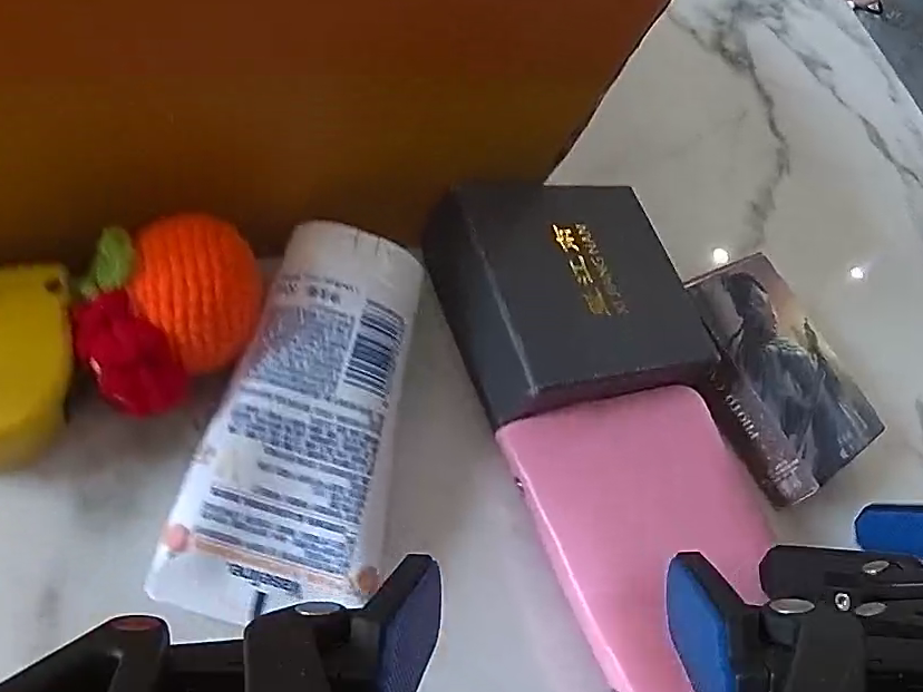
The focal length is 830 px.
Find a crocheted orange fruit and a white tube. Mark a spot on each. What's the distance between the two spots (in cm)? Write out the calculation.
Crocheted orange fruit: pixel (195, 289), depth ~ 18.7 cm
White tube: pixel (300, 410), depth ~ 20.4 cm
Gap across the image ~ 3.7 cm
Depth gap = 20.4 - 18.7 = 1.7 cm
Distance = sqrt(gap across the image**2 + depth gap**2) = sqrt(3.7**2 + 1.7**2) = 4.1 cm
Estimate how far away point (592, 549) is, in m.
0.222
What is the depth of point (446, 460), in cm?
24.0
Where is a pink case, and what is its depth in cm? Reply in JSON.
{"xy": [623, 509], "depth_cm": 23.0}
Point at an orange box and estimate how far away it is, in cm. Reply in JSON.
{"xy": [110, 75], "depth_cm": 15.5}
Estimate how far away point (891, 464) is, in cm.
33.8
